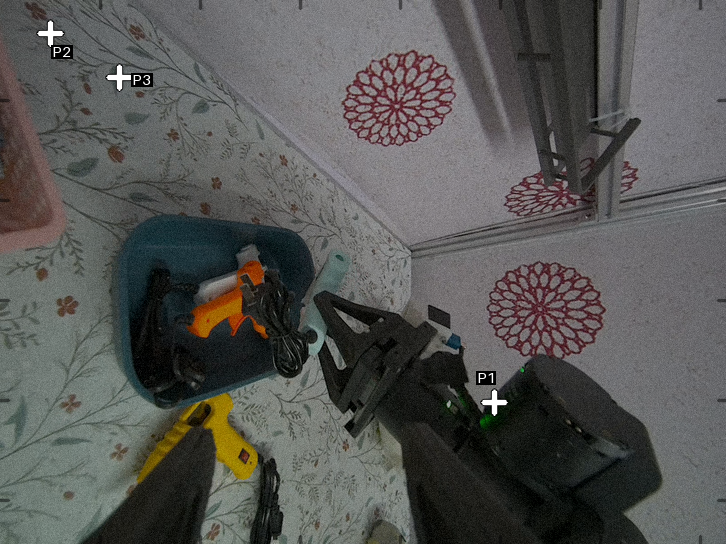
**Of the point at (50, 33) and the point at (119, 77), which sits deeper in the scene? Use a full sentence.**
In terms of distance to the camera, between the point at (50, 33) and the point at (119, 77) the larger belongs to the point at (119, 77).

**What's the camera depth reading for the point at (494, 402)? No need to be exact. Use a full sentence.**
The point at (494, 402) appears at a camera distance of 22 cm.

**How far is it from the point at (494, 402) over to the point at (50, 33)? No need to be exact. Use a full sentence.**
The distance of the point at (494, 402) from the point at (50, 33) is about 47 cm.

